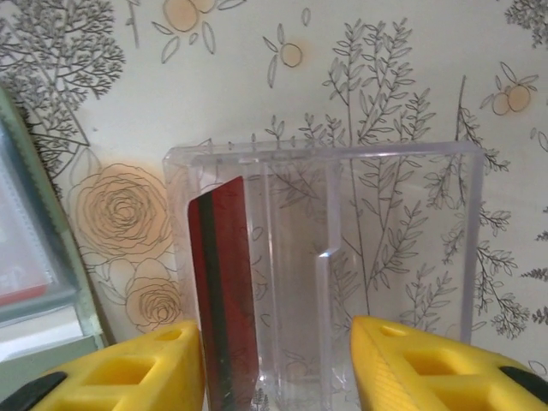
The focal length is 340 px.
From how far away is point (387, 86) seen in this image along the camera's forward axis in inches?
5.12

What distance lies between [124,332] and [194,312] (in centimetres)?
3.1

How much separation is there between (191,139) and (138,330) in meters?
0.084

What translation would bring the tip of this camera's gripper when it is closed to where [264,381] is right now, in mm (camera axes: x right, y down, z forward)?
(-7, 44, 57)

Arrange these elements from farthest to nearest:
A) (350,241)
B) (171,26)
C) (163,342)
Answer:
(350,241)
(171,26)
(163,342)

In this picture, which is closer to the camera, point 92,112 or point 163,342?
point 163,342

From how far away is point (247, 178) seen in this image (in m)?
0.131

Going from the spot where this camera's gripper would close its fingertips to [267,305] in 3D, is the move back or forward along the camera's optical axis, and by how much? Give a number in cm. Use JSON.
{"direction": "forward", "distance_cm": 4.9}

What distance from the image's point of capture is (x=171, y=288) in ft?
0.457

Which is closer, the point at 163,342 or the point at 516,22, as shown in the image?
the point at 163,342

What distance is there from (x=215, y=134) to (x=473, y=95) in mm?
105

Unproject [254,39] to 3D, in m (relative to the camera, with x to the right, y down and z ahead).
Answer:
(-0.008, -0.061, 0.123)

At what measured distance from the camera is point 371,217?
0.459 ft

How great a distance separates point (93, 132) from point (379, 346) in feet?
0.396

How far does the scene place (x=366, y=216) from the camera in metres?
0.140

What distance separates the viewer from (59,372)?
6.3 centimetres

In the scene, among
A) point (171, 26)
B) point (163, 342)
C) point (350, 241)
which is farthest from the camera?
point (350, 241)

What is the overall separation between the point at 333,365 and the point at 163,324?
78 mm

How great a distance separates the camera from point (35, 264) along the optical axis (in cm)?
12.0

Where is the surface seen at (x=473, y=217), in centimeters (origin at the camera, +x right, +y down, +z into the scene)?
(8.5, 0.5, 14.3)

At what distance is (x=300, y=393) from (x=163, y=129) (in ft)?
0.427

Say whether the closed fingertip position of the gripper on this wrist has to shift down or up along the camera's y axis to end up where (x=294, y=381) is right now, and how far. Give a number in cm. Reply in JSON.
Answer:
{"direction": "down", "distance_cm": 4.5}

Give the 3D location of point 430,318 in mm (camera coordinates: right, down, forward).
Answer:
(70, 51, 151)

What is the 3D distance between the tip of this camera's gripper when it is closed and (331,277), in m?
0.055

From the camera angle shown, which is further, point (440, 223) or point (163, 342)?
point (440, 223)

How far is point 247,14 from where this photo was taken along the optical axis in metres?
0.121

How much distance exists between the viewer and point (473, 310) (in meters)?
0.152
